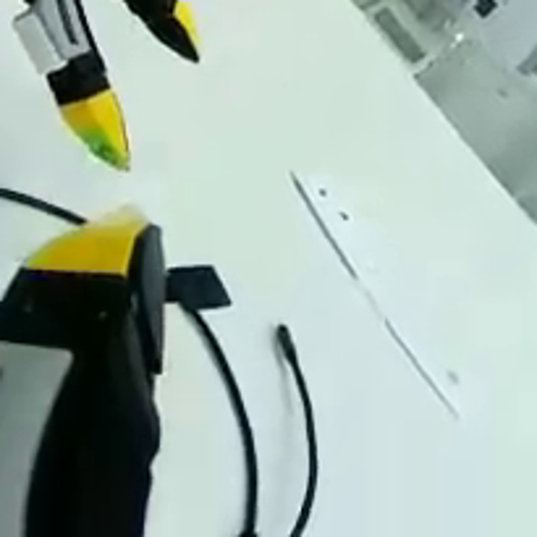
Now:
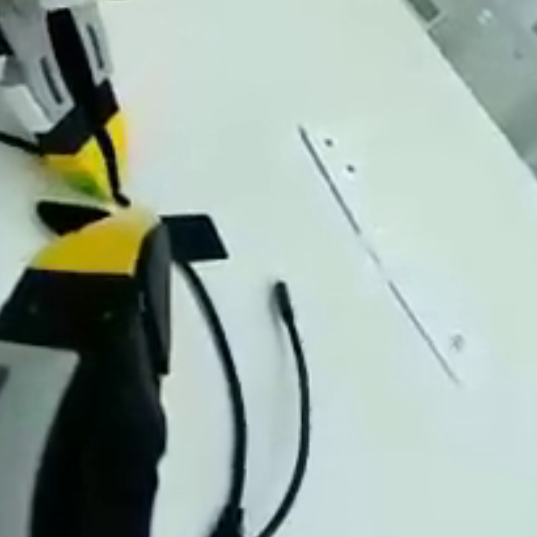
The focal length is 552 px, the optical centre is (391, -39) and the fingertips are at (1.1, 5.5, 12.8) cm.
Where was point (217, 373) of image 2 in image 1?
[227, 411]
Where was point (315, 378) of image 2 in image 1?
[320, 415]
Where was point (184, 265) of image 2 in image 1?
[192, 312]
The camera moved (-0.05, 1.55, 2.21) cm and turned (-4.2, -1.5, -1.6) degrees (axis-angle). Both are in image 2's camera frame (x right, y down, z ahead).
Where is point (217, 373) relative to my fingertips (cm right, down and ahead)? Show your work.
In image 1: (227, 411)
Lens distortion: too large to triangulate
Depth ≈ 23.1 cm
Right of the camera ≈ -9.6 cm
Down from the camera ≈ 22.7 cm
Offset = (right, down, depth) − fingertips = (-9.6, 22.7, 23.1) − (1.1, 5.5, 12.8) = (-10.7, 17.2, 10.3) cm
If I closed now, would that point be between the fingertips? no
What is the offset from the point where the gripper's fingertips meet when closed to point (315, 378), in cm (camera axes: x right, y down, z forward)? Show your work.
In image 1: (320, 415)
Lens distortion: too large to triangulate
Depth ≈ 27.5 cm
Right of the camera ≈ -4.8 cm
Down from the camera ≈ 26.5 cm
Offset = (right, down, depth) − fingertips = (-4.8, 26.5, 27.5) − (1.1, 5.5, 12.8) = (-5.9, 21.0, 14.7) cm
If I closed now, would that point be between the fingertips? no
